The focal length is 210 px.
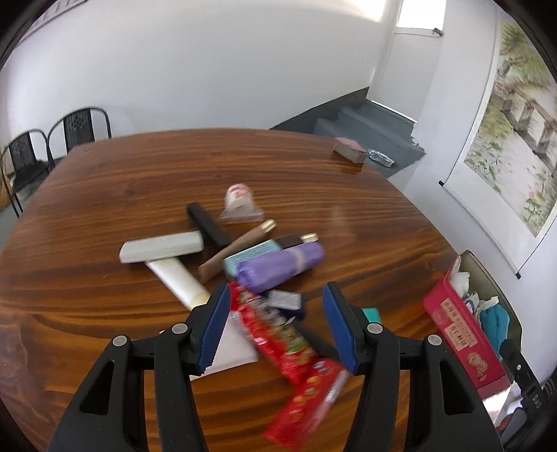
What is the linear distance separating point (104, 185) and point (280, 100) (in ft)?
5.58

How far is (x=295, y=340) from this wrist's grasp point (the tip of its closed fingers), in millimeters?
71

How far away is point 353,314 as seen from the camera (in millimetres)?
84

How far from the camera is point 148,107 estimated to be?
1.30m

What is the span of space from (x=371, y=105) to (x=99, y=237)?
225.5 centimetres

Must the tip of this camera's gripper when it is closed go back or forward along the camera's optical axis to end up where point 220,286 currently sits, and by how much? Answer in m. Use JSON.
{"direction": "back", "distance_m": 0.021}

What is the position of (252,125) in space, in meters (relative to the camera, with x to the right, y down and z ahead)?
(-0.195, -0.940, 1.712)

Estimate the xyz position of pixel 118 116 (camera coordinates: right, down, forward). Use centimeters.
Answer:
(-131.0, -97.0, 123.3)

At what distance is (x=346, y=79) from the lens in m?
1.55

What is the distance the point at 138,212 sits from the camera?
11.22 inches

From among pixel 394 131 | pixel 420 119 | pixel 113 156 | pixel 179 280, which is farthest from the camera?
pixel 394 131

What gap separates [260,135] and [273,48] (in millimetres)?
1303

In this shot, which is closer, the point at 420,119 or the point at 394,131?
the point at 420,119

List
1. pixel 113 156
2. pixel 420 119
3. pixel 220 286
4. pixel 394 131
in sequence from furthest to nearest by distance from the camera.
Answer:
pixel 394 131, pixel 420 119, pixel 113 156, pixel 220 286

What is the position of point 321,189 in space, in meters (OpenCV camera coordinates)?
(0.098, -0.090, 0.432)

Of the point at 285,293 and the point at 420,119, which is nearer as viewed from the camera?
the point at 285,293

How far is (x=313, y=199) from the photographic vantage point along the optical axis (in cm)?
39.6

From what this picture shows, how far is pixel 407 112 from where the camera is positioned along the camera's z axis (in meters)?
1.32

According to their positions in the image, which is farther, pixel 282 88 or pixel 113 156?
pixel 282 88

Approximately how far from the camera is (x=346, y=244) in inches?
12.67

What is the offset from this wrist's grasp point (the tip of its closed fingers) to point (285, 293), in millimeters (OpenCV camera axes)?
(12, 28, 82)

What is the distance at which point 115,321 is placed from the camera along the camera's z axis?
16.4cm

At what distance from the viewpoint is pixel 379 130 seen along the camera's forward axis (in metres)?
1.38

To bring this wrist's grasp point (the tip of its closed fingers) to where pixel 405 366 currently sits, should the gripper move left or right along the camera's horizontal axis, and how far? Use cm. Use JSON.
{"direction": "right", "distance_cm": 5.1}

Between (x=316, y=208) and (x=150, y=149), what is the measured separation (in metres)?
0.43

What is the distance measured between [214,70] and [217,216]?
1606mm

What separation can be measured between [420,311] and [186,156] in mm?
545
